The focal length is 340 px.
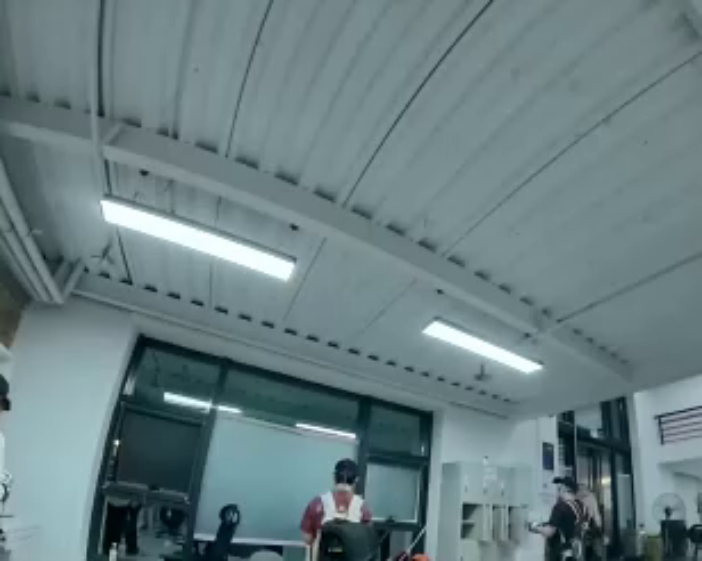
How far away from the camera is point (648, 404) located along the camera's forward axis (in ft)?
13.316

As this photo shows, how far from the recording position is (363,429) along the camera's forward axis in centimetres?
382.7

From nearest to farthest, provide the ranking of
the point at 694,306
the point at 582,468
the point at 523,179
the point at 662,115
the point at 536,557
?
the point at 662,115 < the point at 523,179 < the point at 694,306 < the point at 536,557 < the point at 582,468

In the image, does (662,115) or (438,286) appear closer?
(662,115)

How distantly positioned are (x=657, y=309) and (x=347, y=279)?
2.589 metres

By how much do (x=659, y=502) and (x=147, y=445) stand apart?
23.200 feet

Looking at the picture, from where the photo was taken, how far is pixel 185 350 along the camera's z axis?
3658 millimetres

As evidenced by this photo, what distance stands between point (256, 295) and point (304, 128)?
1725mm

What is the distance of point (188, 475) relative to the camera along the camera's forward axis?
9.679 ft

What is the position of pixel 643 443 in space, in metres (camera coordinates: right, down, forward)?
(4.535, 2.287, 3.657)

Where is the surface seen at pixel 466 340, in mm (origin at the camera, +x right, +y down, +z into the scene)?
(863, 433, 2481)

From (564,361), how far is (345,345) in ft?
7.896

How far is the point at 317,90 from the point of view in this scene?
166.6cm

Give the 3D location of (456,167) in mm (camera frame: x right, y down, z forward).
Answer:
(531, -619, 1818)

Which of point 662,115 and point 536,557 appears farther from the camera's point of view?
point 536,557

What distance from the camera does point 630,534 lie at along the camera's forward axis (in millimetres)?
3105

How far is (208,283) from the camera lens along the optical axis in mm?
3155

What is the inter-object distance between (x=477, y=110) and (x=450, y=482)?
351.6 cm

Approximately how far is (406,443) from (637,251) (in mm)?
3376

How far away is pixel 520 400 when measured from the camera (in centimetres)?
411.3

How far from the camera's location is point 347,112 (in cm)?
173.0

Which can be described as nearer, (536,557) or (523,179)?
(523,179)

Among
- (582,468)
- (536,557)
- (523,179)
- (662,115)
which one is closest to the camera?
(662,115)
